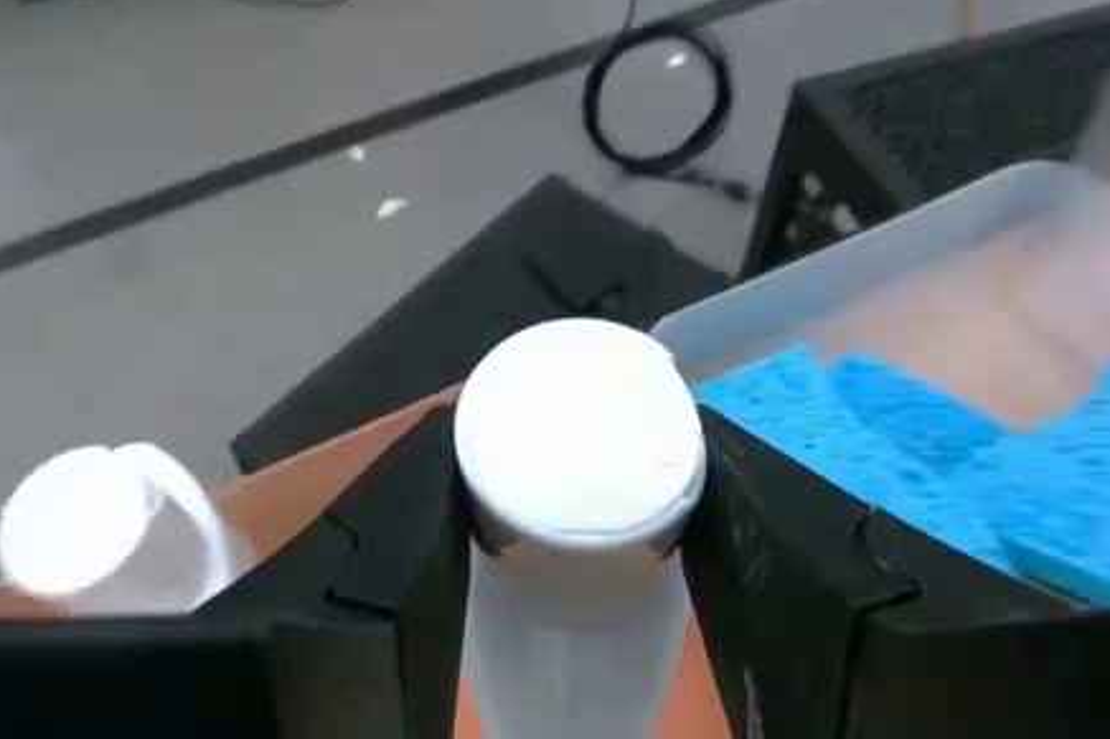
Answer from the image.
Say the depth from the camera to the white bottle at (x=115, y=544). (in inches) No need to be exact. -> 5 in
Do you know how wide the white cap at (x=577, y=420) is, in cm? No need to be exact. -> 3 cm
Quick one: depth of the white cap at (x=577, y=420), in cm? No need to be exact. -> 9 cm
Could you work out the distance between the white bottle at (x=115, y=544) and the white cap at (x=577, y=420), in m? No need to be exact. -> 0.09 m
